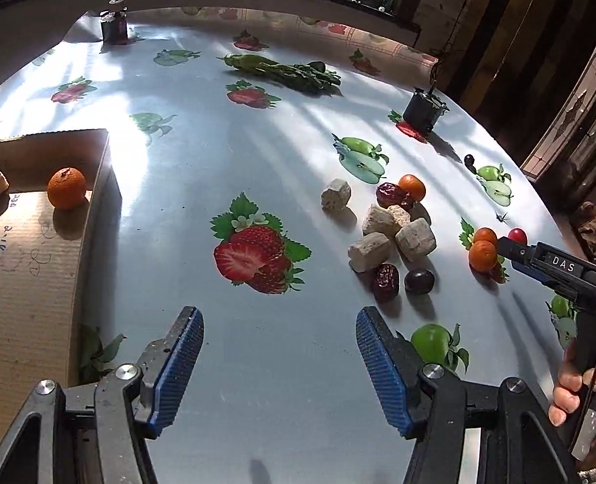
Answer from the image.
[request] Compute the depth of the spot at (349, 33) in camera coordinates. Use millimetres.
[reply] 557 millimetres.
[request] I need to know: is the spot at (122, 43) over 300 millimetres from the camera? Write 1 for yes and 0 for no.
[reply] 1
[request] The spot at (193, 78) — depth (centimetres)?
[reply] 37.2 centimetres.
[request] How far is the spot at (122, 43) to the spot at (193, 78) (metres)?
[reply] 0.261 metres.
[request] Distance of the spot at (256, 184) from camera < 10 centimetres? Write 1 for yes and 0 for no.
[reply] 0
